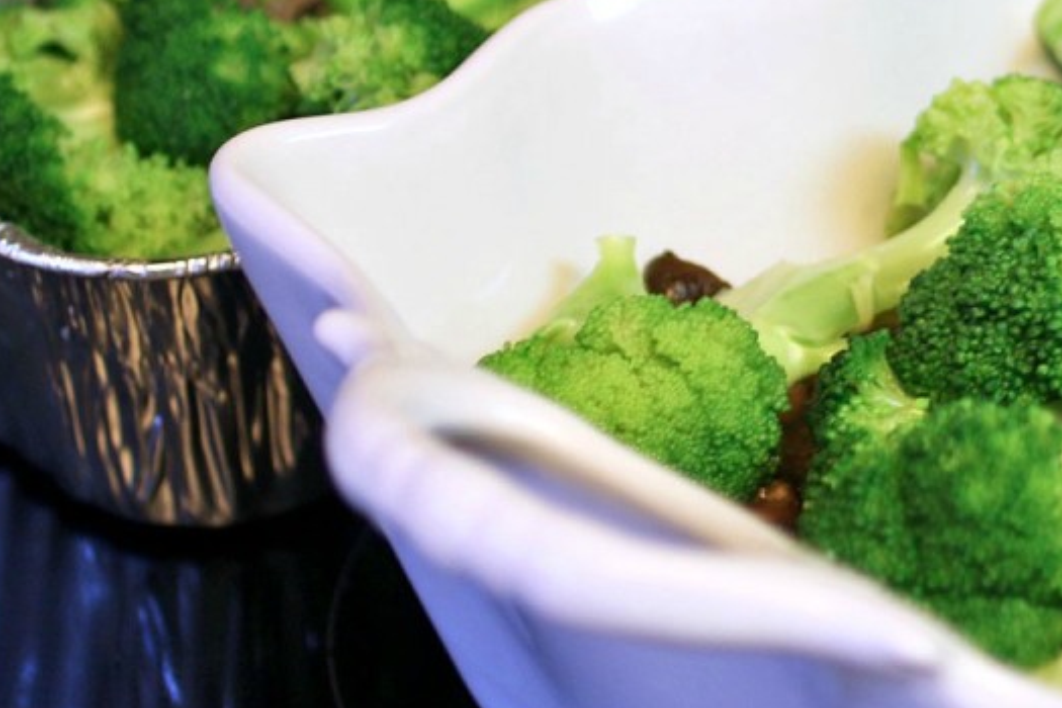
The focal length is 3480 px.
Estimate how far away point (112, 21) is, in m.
0.608
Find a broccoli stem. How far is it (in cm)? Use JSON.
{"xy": [844, 288], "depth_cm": 53.0}
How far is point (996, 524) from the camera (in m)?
0.449
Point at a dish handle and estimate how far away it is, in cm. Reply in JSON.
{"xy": [593, 522], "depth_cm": 41.5}
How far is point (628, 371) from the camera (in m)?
0.487
